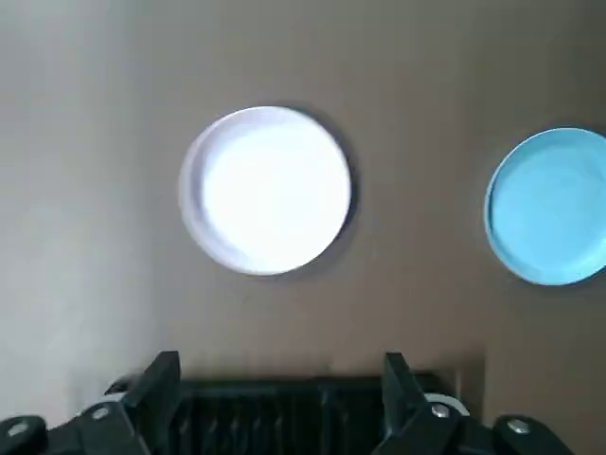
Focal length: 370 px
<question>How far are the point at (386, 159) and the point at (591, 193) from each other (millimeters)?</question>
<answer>That's roughly 258 mm.</answer>
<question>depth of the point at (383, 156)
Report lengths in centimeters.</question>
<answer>The camera is 43.2 cm from the point at (383, 156).</answer>
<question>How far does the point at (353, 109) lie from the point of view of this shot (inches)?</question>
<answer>Somewhere near 16.7 in.</answer>
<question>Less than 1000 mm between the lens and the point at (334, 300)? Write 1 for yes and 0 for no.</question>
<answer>1</answer>
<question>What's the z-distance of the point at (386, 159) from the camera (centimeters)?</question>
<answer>Looks like 43.3 cm.</answer>
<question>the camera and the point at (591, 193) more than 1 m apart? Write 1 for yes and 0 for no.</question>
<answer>0</answer>
